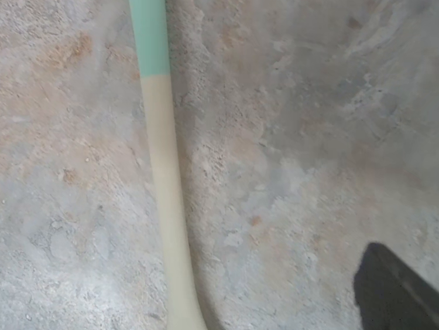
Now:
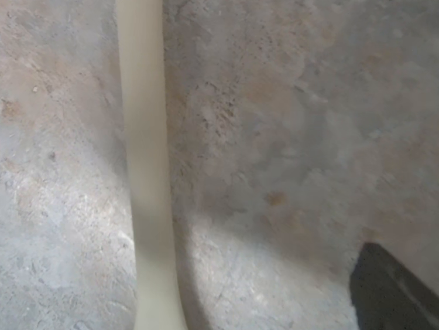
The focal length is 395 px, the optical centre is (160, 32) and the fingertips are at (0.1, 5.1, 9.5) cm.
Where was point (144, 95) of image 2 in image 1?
[163, 156]
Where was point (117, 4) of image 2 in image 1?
[143, 99]
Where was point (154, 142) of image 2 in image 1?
[171, 187]
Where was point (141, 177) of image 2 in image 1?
[164, 213]
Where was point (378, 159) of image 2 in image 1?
[316, 186]
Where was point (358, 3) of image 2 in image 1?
[291, 88]
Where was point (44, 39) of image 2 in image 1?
[93, 124]
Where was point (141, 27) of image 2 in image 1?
[159, 111]
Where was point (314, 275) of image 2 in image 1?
[286, 272]
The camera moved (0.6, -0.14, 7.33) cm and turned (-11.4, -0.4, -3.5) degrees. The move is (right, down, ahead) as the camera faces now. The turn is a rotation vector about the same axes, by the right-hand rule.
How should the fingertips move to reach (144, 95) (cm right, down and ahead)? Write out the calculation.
In image 1: (163, 156)
Lens distortion: small, but non-square pixels can throw off triangulation
Estimated depth ≈ 12.2 cm
Right of the camera = (x - centre x) · depth / focal length = (144 - 160) · 12.2 / 395 = -0.5 cm
Down from the camera = (y - centre y) · depth / focal length = (95 - 32) · 12.2 / 395 = 1.9 cm
From the fingertips = (right, down, depth) - fingertips = (-0.5, 1.9, 12.2) - (0.1, 5.1, 9.5) = (-0.6, -3.2, 2.7) cm
Between the fingers? no
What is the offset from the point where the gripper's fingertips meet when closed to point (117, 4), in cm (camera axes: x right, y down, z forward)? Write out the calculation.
In image 1: (143, 99)
Lens distortion: small
Without the rotation = (143, 99) rotated by (11.4, 0.4, 3.5) degrees = (144, 19)
Parallax in x = 144 - 117 = 27 px
Pixels from centre = 144 - 160 = -16 px
Depth = (focal length · move right - pixels from centre · move ahead) / parallax = (395 · 0.6 - (-16) · 7.33) / 27 = (237 - (-117.28)) / 27 = 354.28 / 27 = 13.1 cm
Right of the camera = (x - centre x) · depth / focal length = (117 - 160) · 13.1 / 395 = -1.4 cm
Down from the camera = (y - centre y) · depth / focal length = (4 - 32) · 13.1 / 395 = -0.9 cm
From the fingertips = (right, down, depth) - fingertips = (-1.4, -0.9, 13.1) - (0.1, 5.1, 9.5) = (-1.5, -6.0, 3.6) cm
Between the fingers? no
